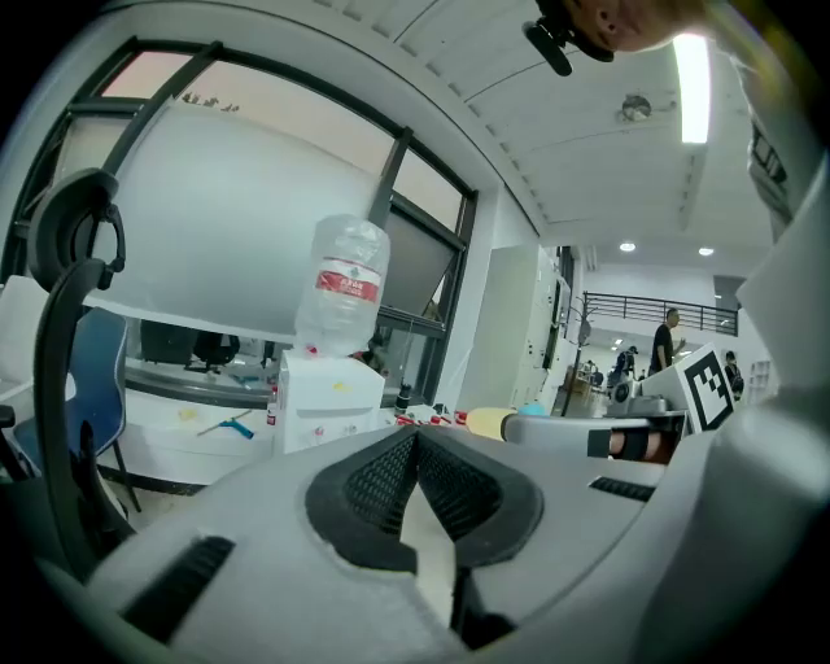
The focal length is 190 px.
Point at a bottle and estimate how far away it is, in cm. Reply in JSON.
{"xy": [350, 249], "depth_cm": 53.5}
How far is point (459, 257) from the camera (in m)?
1.697
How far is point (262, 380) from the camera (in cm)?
115.5
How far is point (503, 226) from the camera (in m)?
1.657
